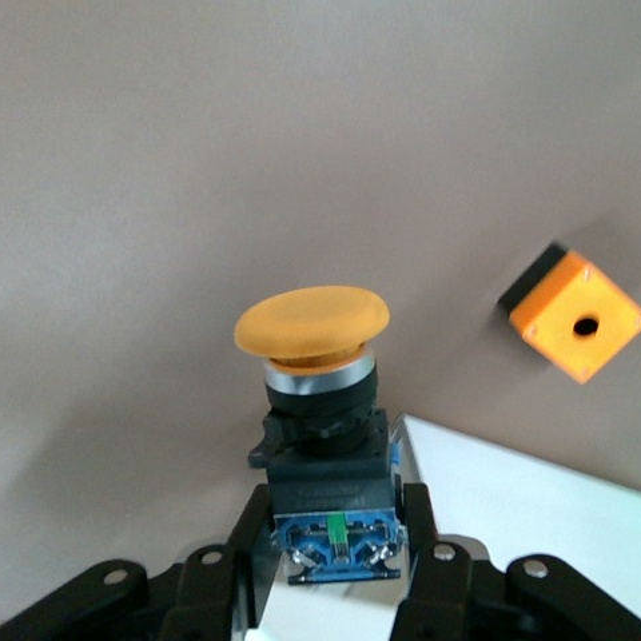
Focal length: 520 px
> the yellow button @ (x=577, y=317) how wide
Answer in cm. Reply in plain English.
The estimated width of the yellow button @ (x=577, y=317) is 8.7 centimeters.
